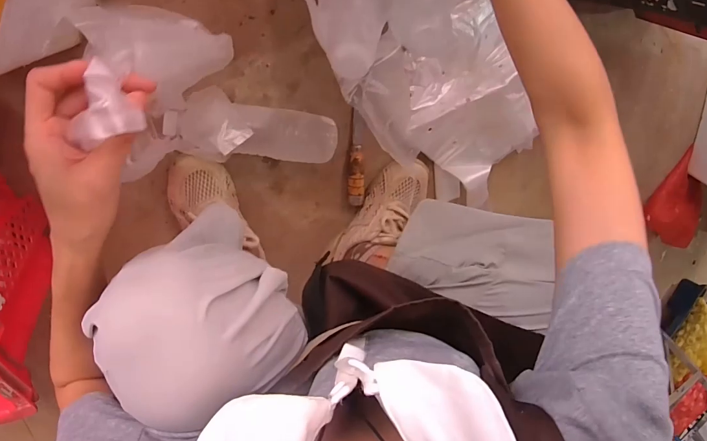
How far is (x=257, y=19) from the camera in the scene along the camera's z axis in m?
0.460

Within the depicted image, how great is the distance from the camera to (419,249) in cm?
49.7

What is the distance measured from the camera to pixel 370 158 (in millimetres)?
625

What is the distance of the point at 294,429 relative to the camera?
0.161 metres

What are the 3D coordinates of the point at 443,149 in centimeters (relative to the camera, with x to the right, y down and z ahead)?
(14.8, -11.3, 62.8)

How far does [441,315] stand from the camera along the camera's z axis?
27.8cm

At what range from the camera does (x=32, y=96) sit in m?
0.156

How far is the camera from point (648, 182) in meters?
0.849

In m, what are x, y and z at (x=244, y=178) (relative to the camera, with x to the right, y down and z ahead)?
(-0.160, -0.061, 0.566)

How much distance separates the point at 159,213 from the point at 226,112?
0.195 metres

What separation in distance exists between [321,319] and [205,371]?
0.196m

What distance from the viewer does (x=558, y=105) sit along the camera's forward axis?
10.05 inches

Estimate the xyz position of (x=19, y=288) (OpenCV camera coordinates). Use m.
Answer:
(-0.392, 0.092, 0.346)

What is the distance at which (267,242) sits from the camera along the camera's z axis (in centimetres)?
63.0
